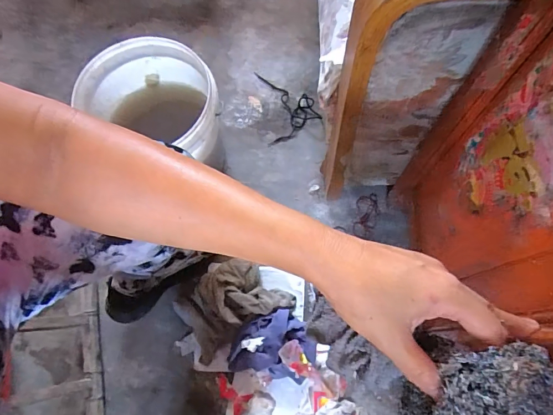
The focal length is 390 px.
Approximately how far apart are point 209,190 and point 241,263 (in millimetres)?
519

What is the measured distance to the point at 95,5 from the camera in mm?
1046

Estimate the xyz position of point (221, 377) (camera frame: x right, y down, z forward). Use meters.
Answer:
(-0.106, 0.327, 0.756)

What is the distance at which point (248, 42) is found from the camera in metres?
1.022

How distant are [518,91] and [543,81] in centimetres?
3.8

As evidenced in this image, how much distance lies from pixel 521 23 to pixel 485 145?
0.381ft

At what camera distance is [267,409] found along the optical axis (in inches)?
28.96

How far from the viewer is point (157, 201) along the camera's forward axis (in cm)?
29.2

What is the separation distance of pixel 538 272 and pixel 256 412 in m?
0.585

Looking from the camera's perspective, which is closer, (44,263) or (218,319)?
(44,263)

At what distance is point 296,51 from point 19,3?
2.618 feet

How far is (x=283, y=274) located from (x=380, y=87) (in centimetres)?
45.0

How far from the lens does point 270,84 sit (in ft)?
3.231

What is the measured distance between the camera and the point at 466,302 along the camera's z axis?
266 mm

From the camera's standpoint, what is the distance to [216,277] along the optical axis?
2.520 feet

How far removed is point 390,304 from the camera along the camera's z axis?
0.852 feet

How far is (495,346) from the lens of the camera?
0.860 feet

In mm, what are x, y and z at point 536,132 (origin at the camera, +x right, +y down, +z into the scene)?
(214, -61, 324)

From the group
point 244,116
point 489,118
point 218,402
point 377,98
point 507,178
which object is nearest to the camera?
point 507,178

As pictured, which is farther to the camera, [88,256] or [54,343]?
[54,343]

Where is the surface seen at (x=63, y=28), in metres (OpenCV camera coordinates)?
(-0.577, -0.486, 1.065)

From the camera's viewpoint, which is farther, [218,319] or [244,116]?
[244,116]

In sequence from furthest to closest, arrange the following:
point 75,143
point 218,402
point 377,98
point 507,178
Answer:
point 218,402 > point 377,98 > point 507,178 > point 75,143
